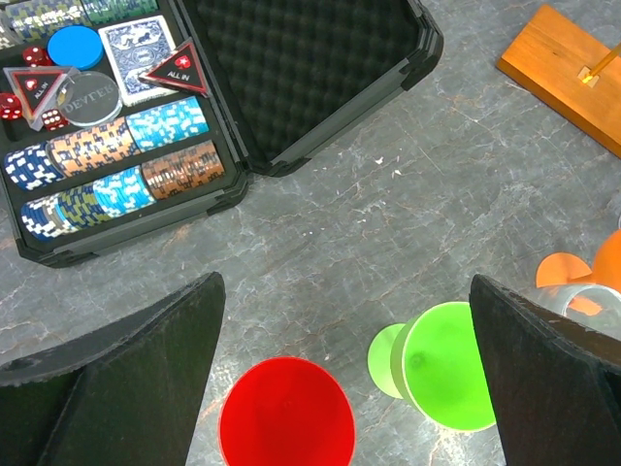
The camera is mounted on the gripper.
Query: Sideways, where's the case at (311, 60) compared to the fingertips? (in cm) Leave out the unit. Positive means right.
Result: -3.6
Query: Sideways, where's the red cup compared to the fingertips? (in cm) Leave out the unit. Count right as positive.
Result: -4.3
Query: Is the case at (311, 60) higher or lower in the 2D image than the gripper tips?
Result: Higher.
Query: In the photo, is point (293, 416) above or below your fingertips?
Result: Below.
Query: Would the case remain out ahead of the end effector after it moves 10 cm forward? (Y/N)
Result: Y.
